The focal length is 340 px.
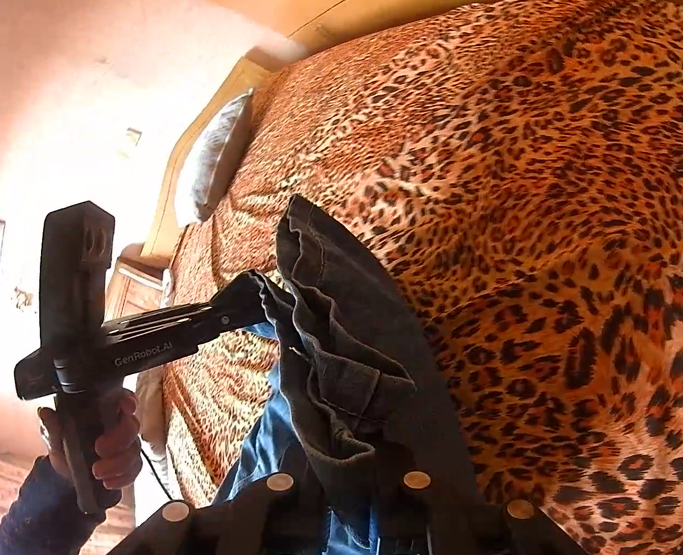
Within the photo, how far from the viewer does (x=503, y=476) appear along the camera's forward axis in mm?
165

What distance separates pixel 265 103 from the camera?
3.795 feet

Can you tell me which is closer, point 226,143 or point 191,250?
point 226,143

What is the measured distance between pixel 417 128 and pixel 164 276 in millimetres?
1524

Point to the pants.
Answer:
(334,356)

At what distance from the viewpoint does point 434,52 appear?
0.378 metres

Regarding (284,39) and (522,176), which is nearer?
(522,176)

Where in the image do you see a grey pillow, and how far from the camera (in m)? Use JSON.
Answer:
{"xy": [218, 162], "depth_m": 0.998}

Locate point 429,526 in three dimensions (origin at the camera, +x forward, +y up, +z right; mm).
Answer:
(60, -54, 20)

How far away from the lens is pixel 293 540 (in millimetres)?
62

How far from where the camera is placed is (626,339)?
139mm

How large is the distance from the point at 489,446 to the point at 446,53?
0.437m

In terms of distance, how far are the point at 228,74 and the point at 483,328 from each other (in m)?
1.720

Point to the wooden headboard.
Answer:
(201,129)

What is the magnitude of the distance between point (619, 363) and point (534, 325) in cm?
6.1

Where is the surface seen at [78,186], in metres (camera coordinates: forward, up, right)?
(1.354, 0.534, -1.354)

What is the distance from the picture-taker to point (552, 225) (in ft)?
0.658

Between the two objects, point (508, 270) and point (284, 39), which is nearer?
point (508, 270)

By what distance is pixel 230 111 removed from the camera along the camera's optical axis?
1.013 metres

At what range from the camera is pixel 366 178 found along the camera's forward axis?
0.397 meters
